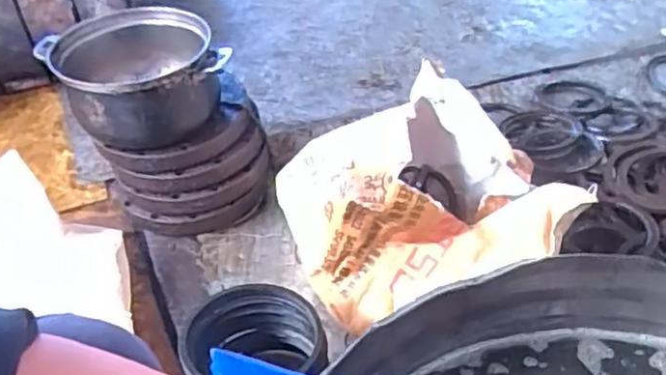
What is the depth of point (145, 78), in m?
0.918
